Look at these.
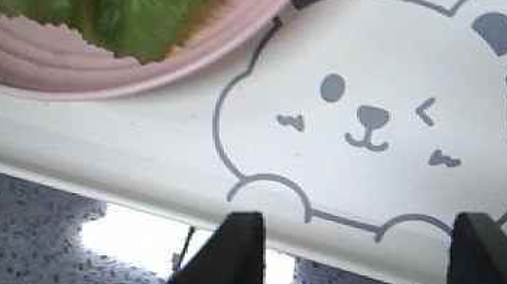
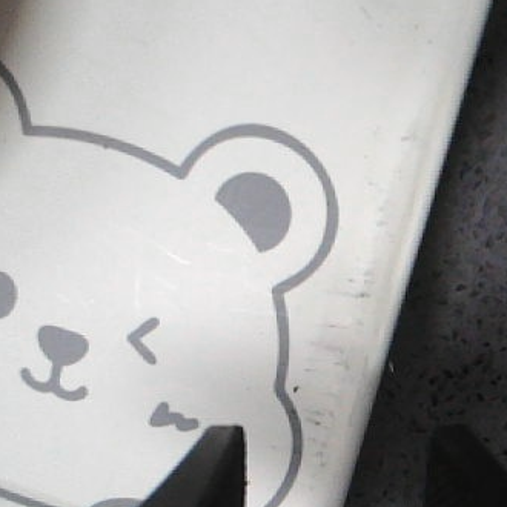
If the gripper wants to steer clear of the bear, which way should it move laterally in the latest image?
right

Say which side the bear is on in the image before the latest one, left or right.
right

